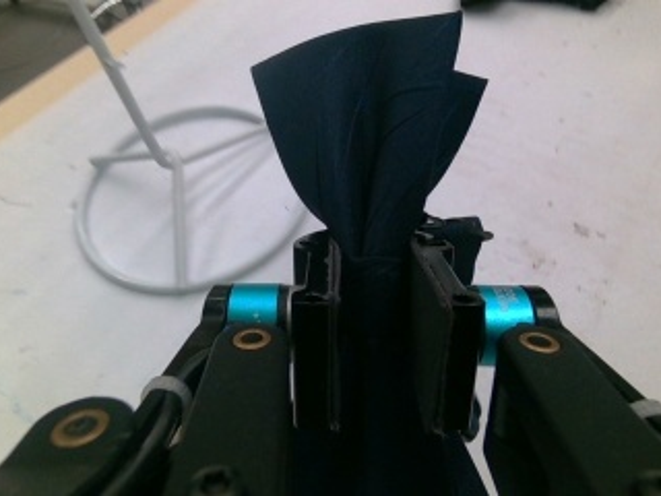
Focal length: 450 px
From the camera, how far is pixel [550, 71]? (in centimeters)
Answer: 30.4
Quick one: depth of pixel [9, 331]? (in centimeters)
Answer: 22.2
Pixel [556, 459] — depth? (in centimeters)
Answer: 5.3
Range to pixel [205, 139]? (in centimeters)
Answer: 28.8
From this vantage point, how far off is pixel [58, 385]? (in centimeters)
Answer: 20.6
